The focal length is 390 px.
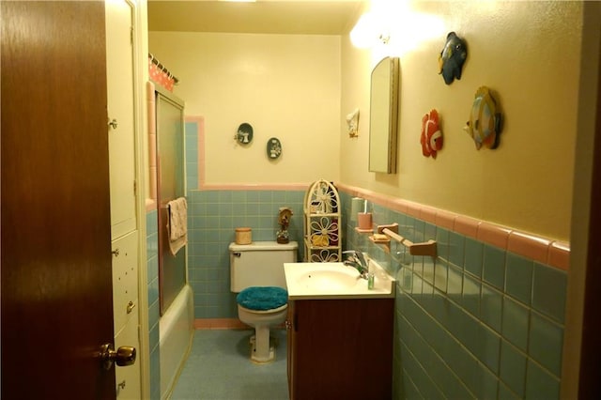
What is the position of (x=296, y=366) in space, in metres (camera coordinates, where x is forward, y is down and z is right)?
(1.86, 0.79, -0.02)

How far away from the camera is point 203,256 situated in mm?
3354

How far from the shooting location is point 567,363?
0.69 m

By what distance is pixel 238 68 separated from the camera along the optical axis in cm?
327

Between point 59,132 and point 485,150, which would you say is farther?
point 485,150

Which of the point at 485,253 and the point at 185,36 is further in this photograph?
the point at 185,36

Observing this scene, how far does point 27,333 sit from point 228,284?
2797 mm

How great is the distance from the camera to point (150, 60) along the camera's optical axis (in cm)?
231

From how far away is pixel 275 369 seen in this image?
110 inches

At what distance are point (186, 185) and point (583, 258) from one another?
3.02m

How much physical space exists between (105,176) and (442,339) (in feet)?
3.75

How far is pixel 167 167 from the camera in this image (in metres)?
2.66

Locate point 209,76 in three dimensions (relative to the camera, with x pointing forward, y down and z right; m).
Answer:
(3.25, -1.03, -0.75)

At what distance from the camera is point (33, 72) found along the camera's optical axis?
0.66 meters

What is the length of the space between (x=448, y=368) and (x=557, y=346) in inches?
21.7

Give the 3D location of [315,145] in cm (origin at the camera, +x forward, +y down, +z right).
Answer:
(337, -47, 13)

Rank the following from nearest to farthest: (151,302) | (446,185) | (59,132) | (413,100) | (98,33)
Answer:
(59,132)
(98,33)
(446,185)
(413,100)
(151,302)

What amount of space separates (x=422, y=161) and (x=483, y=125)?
49 cm

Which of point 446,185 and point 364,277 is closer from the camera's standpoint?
point 446,185

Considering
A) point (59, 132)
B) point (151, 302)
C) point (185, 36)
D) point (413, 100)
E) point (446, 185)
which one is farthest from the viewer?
point (185, 36)

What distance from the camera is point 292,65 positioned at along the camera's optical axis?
3.30 m

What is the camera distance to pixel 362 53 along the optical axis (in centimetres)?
248

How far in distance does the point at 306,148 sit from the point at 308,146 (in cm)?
3
